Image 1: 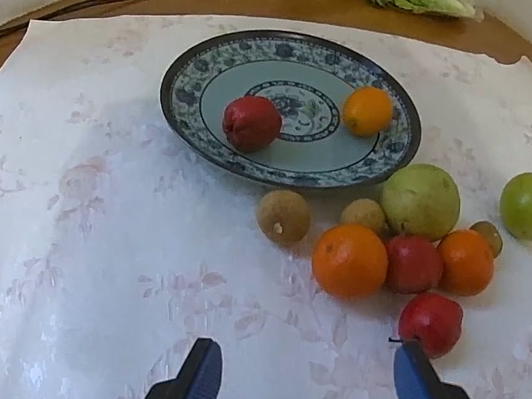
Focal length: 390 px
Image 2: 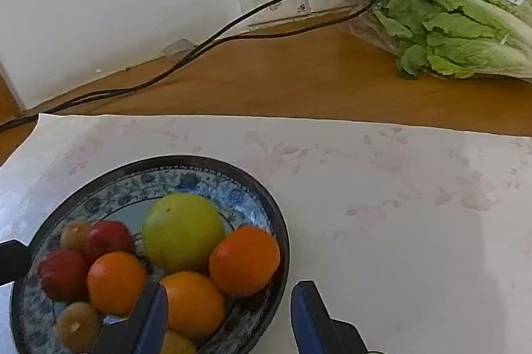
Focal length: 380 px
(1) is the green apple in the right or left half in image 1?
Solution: Right
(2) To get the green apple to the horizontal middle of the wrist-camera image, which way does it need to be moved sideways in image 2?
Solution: Right
